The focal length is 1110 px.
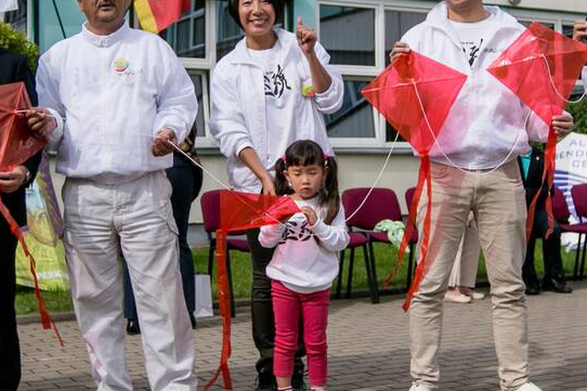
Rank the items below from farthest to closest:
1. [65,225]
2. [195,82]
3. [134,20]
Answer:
[195,82] → [134,20] → [65,225]

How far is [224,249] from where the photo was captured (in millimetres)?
6256

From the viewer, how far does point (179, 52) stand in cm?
1613

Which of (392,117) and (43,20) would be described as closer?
(392,117)

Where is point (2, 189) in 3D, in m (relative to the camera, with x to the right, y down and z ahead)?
(-1.42, -0.03, 5.39)

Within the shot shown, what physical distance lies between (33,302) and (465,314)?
3.95 m

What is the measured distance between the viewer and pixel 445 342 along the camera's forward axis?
8322mm

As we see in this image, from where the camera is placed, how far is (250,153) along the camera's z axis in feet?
19.0

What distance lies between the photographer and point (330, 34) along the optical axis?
17496 mm

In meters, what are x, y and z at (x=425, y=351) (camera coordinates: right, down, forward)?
(0.70, 0.83, 5.91)

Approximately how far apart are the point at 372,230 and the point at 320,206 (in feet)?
19.2

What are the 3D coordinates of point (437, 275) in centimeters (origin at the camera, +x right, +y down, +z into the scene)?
(76, 43, 587)

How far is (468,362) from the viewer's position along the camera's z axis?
24.3 feet

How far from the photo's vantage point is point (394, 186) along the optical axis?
1733cm

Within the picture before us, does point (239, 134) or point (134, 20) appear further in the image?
point (134, 20)

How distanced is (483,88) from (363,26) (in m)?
12.1

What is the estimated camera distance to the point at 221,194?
5884mm

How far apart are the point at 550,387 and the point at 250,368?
1.96m

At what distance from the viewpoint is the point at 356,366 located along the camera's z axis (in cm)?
732

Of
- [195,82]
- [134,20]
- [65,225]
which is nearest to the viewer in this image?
[65,225]

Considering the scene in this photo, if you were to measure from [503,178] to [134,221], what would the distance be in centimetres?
194

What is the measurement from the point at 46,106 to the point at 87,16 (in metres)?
0.52

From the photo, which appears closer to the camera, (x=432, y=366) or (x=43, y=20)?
(x=432, y=366)
